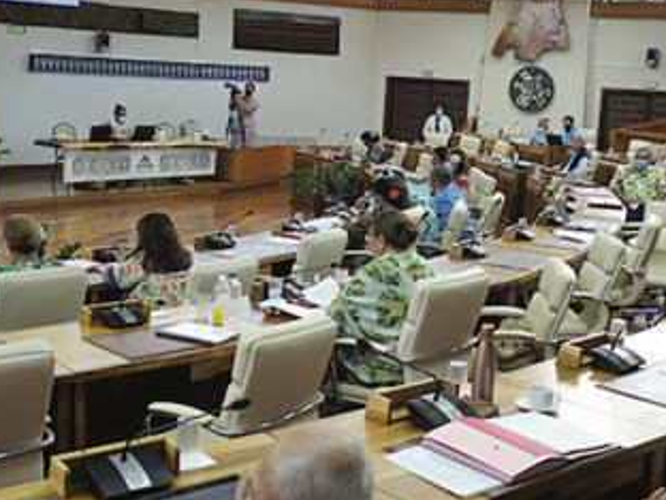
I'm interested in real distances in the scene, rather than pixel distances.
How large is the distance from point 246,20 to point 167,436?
1584 cm

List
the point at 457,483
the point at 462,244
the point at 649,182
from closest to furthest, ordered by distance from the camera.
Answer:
the point at 457,483 < the point at 462,244 < the point at 649,182

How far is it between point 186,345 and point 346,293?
795 mm

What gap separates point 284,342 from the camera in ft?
10.8

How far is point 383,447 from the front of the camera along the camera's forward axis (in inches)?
108

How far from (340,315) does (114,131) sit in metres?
10.5

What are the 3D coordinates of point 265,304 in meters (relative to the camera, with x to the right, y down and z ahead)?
(-0.32, 0.26, 4.48)

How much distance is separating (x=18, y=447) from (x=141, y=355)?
857mm

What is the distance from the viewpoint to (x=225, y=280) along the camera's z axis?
4.43 m

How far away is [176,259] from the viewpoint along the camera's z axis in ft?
16.1

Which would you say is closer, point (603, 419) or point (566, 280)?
point (603, 419)

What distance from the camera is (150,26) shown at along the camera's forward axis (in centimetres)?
1617

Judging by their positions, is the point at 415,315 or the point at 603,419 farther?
the point at 415,315

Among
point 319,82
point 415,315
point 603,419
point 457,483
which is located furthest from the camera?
point 319,82

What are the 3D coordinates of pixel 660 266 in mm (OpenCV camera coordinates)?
(2547, 125, 7325)

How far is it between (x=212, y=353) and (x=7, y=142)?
11993mm

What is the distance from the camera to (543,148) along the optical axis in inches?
581

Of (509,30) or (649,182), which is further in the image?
(509,30)

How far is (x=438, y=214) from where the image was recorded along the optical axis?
8417mm

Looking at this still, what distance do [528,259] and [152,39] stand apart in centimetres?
1153

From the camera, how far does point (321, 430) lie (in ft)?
5.57

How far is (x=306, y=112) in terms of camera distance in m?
19.1

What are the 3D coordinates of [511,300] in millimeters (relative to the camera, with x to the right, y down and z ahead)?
(1156, 325, 6133)
